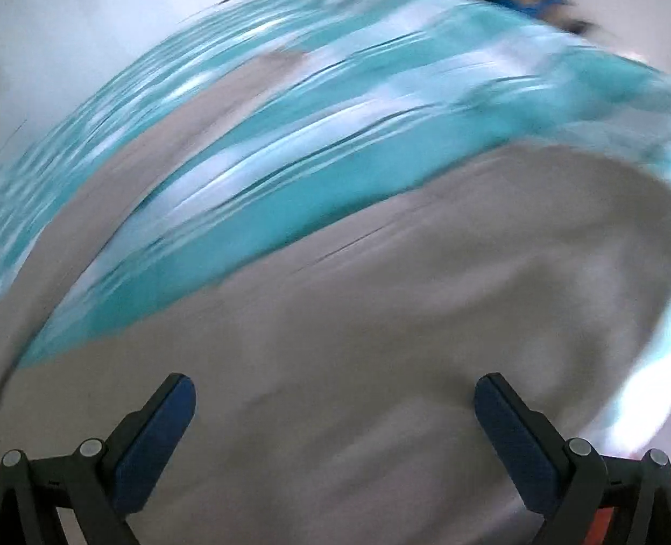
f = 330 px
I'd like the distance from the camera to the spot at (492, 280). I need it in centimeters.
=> 13.2 cm
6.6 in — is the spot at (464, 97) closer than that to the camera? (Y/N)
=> N
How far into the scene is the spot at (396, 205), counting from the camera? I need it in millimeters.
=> 187 mm
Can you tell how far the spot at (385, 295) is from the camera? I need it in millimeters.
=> 151 mm
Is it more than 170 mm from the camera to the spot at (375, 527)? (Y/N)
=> N
